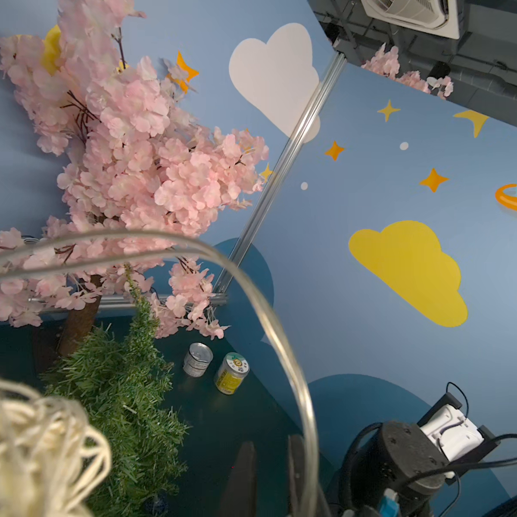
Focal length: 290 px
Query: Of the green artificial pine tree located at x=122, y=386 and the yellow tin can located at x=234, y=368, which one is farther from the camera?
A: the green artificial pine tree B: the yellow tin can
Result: B: the yellow tin can
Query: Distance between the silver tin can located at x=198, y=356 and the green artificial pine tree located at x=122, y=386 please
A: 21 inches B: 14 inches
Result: A: 21 inches
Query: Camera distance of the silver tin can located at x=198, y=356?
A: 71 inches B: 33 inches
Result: B: 33 inches
